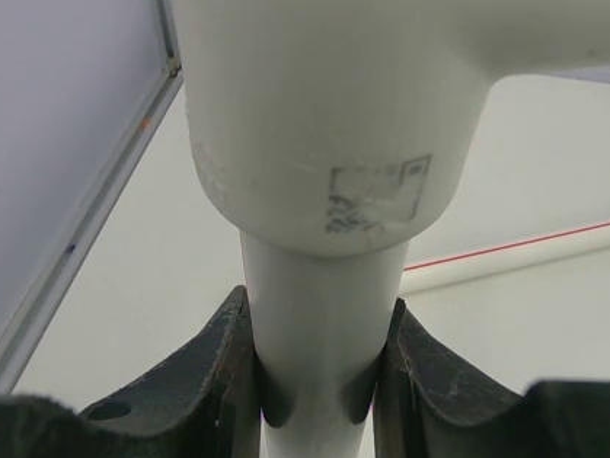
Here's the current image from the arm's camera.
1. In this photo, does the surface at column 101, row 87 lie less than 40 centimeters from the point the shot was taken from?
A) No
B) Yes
A
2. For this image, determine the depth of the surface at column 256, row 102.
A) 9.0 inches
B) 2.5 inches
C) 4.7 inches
B
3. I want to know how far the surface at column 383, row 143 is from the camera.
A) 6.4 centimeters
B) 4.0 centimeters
A
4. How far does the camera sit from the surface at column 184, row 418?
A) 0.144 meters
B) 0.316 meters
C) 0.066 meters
C
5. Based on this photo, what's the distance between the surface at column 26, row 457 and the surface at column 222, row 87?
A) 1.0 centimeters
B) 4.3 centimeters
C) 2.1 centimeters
B
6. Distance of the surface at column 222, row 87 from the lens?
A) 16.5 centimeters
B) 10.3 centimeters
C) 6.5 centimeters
C
